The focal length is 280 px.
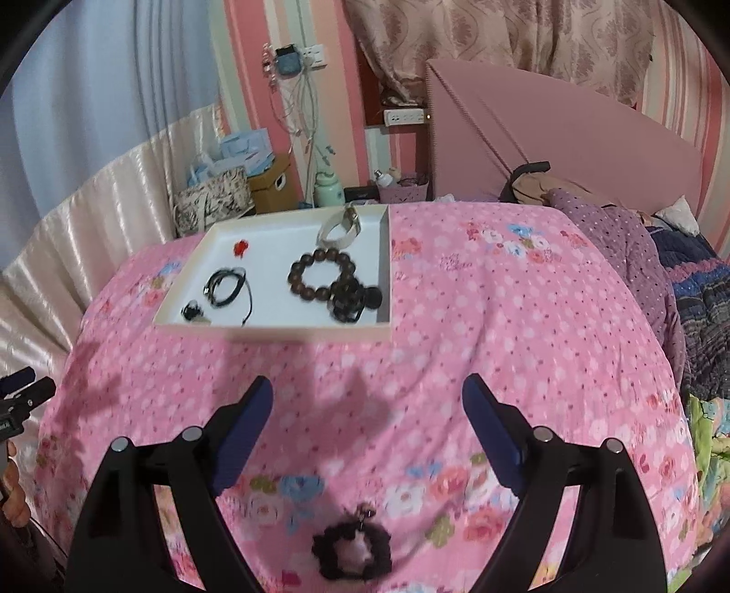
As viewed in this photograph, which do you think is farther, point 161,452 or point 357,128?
point 357,128

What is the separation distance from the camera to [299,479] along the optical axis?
0.21 meters

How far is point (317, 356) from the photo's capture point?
0.30m

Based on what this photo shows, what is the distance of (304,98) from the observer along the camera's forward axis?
82.7cm

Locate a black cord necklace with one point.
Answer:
(228, 285)

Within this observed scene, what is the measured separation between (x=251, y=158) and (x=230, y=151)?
0.15 m

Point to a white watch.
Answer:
(340, 230)

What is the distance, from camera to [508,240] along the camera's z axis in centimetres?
38.4

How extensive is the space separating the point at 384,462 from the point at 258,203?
876mm

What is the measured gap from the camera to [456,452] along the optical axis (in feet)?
0.70

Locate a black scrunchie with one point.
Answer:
(351,549)

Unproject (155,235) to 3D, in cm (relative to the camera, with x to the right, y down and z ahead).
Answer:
(-54.9, -16.8, 57.0)

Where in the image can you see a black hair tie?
[356, 303]

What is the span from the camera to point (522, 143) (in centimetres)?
80.6

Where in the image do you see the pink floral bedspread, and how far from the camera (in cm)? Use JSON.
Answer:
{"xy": [502, 342], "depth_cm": 28.0}

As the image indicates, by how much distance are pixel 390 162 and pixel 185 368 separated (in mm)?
1030

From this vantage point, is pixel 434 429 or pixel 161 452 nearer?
pixel 161 452

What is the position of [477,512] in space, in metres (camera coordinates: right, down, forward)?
(0.093, 0.179, 0.172)

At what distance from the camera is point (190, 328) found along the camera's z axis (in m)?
0.31

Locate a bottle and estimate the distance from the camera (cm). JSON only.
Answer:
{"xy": [329, 189], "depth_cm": 102.3}

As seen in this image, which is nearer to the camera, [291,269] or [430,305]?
[430,305]

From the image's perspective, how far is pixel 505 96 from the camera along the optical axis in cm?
71.0

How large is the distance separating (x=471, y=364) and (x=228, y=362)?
0.907 ft
